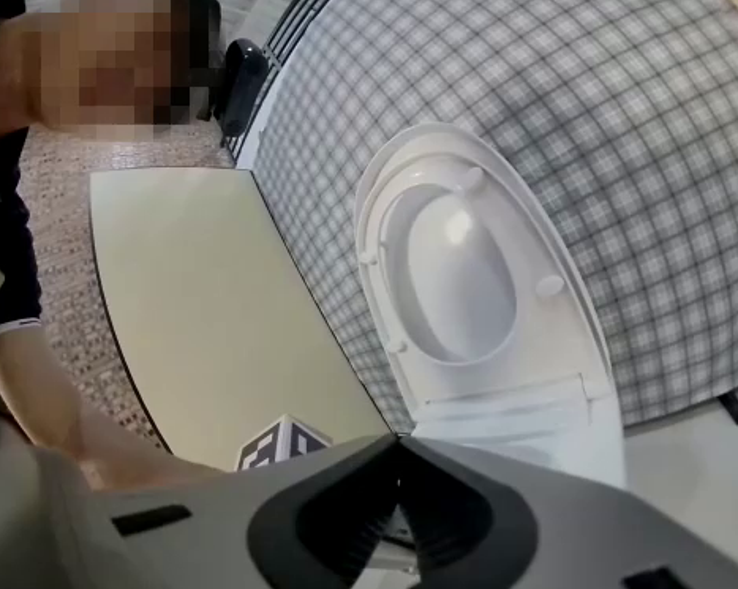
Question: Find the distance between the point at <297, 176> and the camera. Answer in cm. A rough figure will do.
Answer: 95 cm

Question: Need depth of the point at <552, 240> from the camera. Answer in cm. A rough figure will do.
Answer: 26 cm

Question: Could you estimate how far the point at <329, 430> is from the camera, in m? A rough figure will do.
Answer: 0.95 m

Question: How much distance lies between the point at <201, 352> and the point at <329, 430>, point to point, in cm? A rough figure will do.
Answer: 61 cm

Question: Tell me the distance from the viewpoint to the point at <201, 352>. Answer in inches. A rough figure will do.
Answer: 30 in

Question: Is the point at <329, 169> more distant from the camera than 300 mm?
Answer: yes

